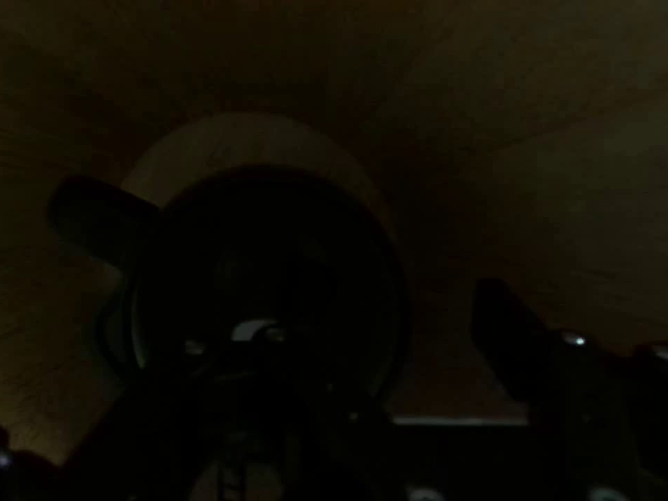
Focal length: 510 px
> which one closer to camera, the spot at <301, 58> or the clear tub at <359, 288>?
Clear tub not found
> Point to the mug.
<264, 229>
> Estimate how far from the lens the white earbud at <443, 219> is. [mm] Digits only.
Not in this picture
